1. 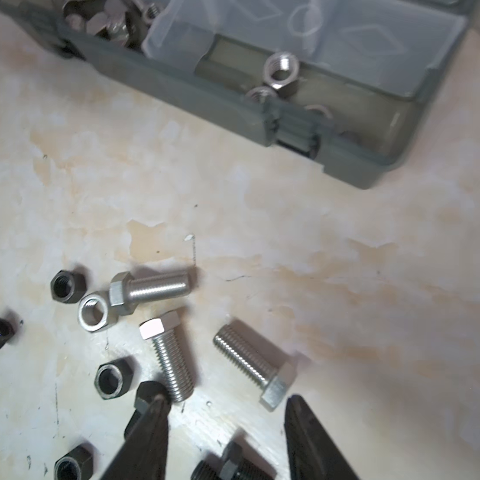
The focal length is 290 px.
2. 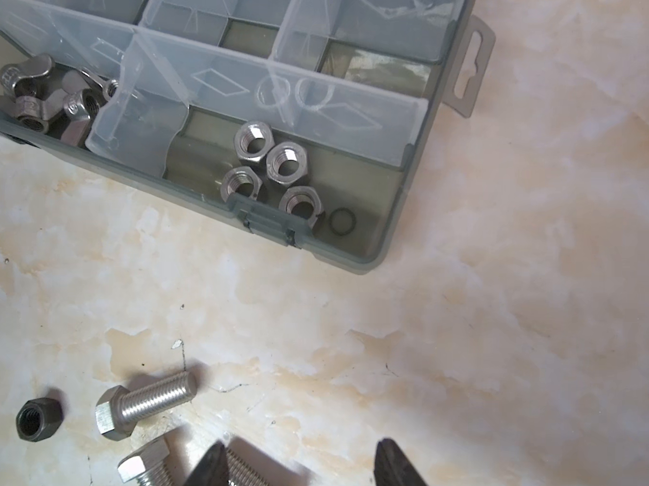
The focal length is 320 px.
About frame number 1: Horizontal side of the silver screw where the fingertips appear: right
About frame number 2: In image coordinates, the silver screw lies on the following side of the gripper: left.
